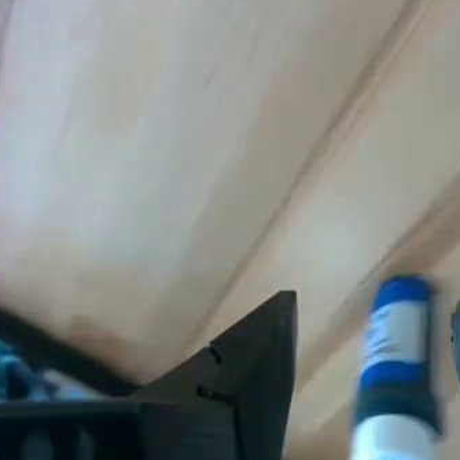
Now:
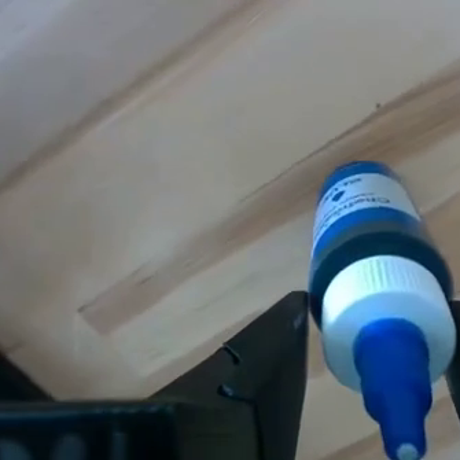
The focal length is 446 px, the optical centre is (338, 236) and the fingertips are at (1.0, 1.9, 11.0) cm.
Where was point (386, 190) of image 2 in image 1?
[402, 329]
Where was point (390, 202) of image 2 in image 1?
[400, 349]
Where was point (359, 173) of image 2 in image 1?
[390, 302]
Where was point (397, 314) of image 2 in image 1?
out of view
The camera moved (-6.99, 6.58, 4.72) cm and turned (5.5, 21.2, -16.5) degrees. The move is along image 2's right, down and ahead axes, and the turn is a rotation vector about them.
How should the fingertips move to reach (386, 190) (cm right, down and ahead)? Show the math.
In image 1: (402, 329)
Lens distortion: small
With the camera's turn undone = (402, 329) rotated by (-5.5, -21.2, 16.5) degrees = (199, 369)
Shift in x = 199 − 386 = -187 px
Pixels from centre = 199 − 338 = -139 px
Depth = (focal length × move right − pixels from centre × move ahead) / shift = (446 × (-6.99) − (-139) × 4.72) / (-187) = (-3117.54 − (-656.08)) / (-187) = -2461.46 / (-187) = 13.2 cm
Right of the camera = (x − centre x) × depth / focal length = (386 − 338) × 13.2 / 446 = 1.4 cm
Down from the camera = (y − centre y) × depth / focal length = (190 − 236) × 13.2 / 446 = -1.4 cm
Offset = (right, down, depth) − fingertips = (1.4, -1.4, 13.2) − (1.0, 1.9, 11.0) = (0.4, -3.3, 2.2) cm
Would the fingertips close on that exact spot? no
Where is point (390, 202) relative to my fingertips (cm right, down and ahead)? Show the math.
In image 1: (400, 349)
Lens distortion: small
With the camera's turn undone = (400, 349) rotated by (-5.5, -21.2, 16.5) degrees = (190, 389)
Shift in x = 190 − 390 = -200 px
Pixels from centre = 190 − 338 = -148 px
Depth = (focal length × move right − pixels from centre × move ahead) / shift = (446 × (-6.99) − (-148) × 4.72) / (-200) = (-3117.54 − (-698.56)) / (-200) = -2418.98 / (-200) = 12.1 cm
Right of the camera = (x − centre x) × depth / focal length = (390 − 338) × 12.1 / 446 = 1.4 cm
Down from the camera = (y − centre y) × depth / focal length = (202 − 236) × 12.1 / 446 = -0.9 cm
Offset = (right, down, depth) − fingertips = (1.4, -0.9, 12.1) − (1.0, 1.9, 11.0) = (0.4, -2.8, 1.1) cm
Would the fingertips close on that exact spot? no
